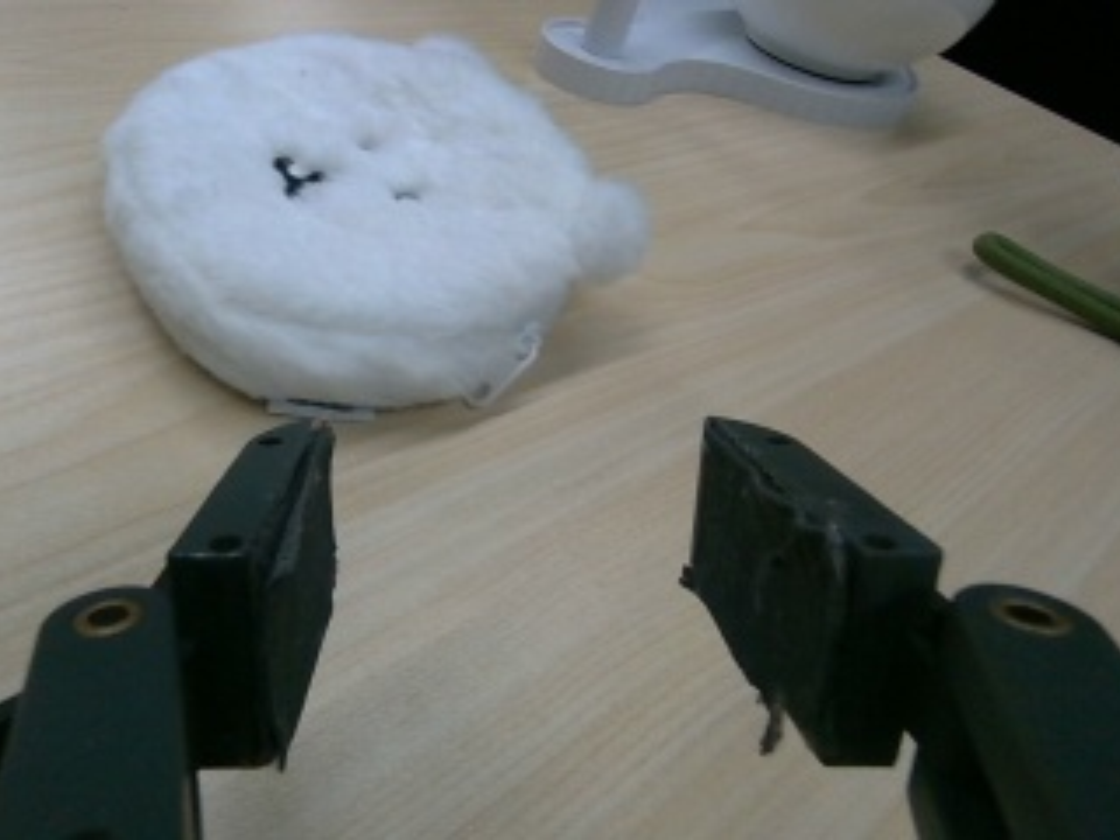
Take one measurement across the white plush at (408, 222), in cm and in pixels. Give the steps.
True size ≈ 13.6 cm
Opposite edges: (110, 222), (645, 222)
Size in the image = 645 - 110 = 535 px
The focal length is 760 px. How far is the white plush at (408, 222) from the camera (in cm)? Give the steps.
Depth = focal length × true size / size in the image = 760 × 13.6 / 535 = 19.3 cm
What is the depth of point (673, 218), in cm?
28.0
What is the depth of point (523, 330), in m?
0.192
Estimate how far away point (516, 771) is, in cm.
13.0
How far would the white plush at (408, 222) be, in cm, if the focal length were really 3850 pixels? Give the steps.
Depth = focal length × true size / size in the image = 3850 × 13.6 / 535 = 97.9 cm
